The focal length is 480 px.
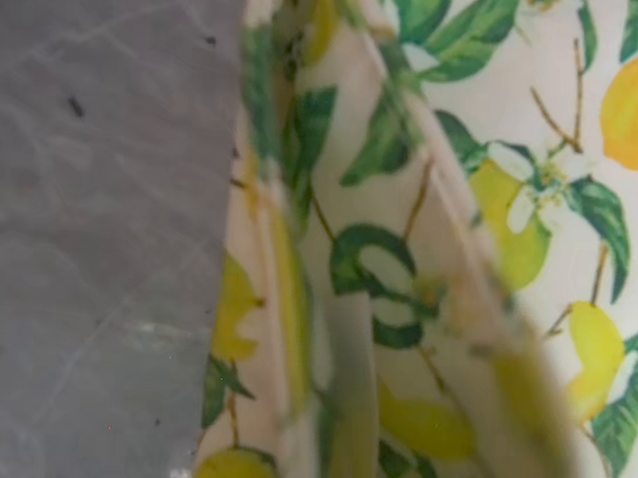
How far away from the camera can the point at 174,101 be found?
0.331 ft

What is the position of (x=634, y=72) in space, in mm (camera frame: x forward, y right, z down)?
(89, 64, -32)

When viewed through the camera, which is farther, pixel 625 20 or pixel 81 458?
pixel 81 458

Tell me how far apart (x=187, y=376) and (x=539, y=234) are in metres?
0.079

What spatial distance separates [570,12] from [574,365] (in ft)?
0.226

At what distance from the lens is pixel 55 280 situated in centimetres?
10.6

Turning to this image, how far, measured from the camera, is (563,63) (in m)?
0.090

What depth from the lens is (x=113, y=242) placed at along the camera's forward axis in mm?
104

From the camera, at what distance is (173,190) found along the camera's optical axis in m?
0.102

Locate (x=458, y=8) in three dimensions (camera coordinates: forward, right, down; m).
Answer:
(0.091, 0.027, -0.042)

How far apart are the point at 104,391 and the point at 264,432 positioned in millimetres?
36

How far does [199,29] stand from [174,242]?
1.54 inches

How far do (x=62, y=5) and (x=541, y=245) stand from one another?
0.102 metres

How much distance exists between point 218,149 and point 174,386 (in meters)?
0.047

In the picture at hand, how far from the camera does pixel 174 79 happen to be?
101 millimetres

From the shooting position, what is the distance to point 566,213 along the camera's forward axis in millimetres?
93

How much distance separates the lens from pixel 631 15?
3.45 inches

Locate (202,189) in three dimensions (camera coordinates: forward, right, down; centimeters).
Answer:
(10.2, -2.2, -0.9)

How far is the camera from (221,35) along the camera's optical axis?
99mm
